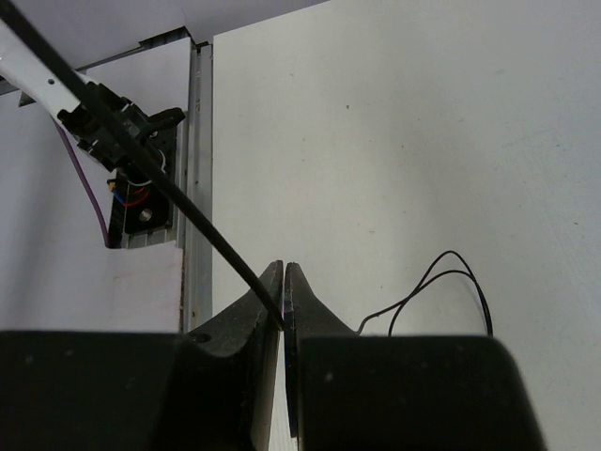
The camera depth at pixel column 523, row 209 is 403 mm.
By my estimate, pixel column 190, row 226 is 505 mm from the camera.
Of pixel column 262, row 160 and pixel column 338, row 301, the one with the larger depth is pixel column 262, row 160.
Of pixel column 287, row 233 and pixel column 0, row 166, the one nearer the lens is pixel column 287, row 233.
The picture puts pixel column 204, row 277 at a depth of 465 mm.
